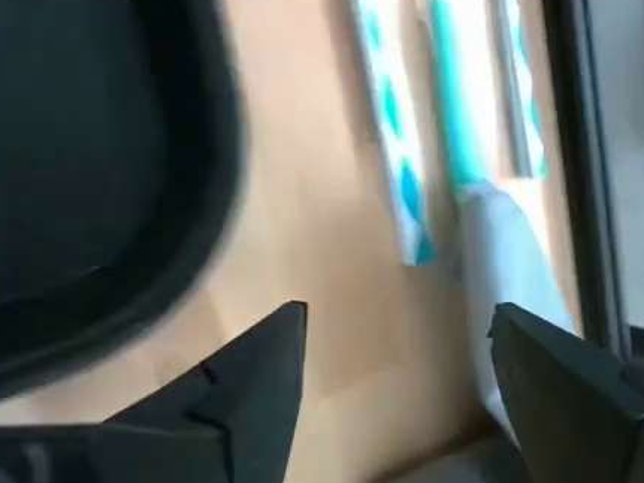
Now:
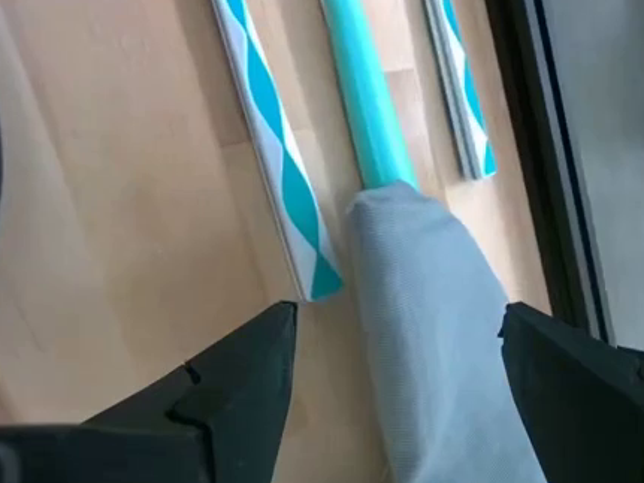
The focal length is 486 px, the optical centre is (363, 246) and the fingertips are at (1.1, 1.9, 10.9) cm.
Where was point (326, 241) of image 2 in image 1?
[427, 221]
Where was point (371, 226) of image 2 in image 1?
[469, 216]
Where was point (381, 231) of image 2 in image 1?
[475, 219]
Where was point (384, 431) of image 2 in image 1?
[473, 364]
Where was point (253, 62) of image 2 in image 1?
[386, 85]
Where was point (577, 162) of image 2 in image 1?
[608, 167]
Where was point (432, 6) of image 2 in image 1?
[507, 37]
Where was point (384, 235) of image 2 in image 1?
[476, 223]
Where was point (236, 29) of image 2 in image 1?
[376, 60]
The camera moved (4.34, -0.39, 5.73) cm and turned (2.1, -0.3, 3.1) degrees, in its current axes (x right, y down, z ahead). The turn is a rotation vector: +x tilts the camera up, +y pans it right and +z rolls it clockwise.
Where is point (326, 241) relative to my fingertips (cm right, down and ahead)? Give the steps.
In image 1: (427, 221)
Lens distortion: small
With the camera's turn undone = (427, 221) rotated by (-2.1, 0.3, -3.1) degrees = (429, 235)
Shift in x = 429 − 326 = 103 px
Pixels from centre = 429 − 363 = 66 px
Depth = (focal length × move right − pixels from centre × move ahead) / shift = (486 × 4.34 − 66 × 5.73) / 103 = (2109.24 − 378.18) / 103 = 1731.06 / 103 = 16.8 cm
Right of the camera = (x − centre x) × depth / focal length = (326 − 363) × 16.8 / 486 = -1.3 cm
Down from the camera = (y − centre y) × depth / focal length = (241 − 246) × 16.8 / 486 = -0.2 cm
From the fingertips = (right, down, depth) − fingertips = (-1.3, -0.2, 16.8) − (1.1, 1.9, 10.9) = (-2.4, -2.1, 5.9) cm
Between the fingers? no
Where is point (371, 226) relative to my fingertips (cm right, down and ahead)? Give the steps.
In image 1: (469, 216)
Lens distortion: small
With the camera's turn undone = (469, 216) rotated by (-2.1, 0.3, -3.1) degrees = (470, 228)
Shift in x = 470 − 371 = 99 px
Pixels from centre = 470 − 363 = 107 px
Depth = (focal length × move right − pixels from centre × move ahead) / shift = (486 × 4.34 − 107 × 5.73) / 99 = (2109.24 − 613.11) / 99 = 1496.13 / 99 = 15.1 cm
Right of the camera = (x − centre x) × depth / focal length = (371 − 363) × 15.1 / 486 = 0.2 cm
Down from the camera = (y − centre y) × depth / focal length = (226 − 246) × 15.1 / 486 = -0.6 cm
From the fingertips = (right, down, depth) − fingertips = (0.2, -0.6, 15.1) − (1.1, 1.9, 10.9) = (-0.9, -2.5, 4.2) cm
Between the fingers? no
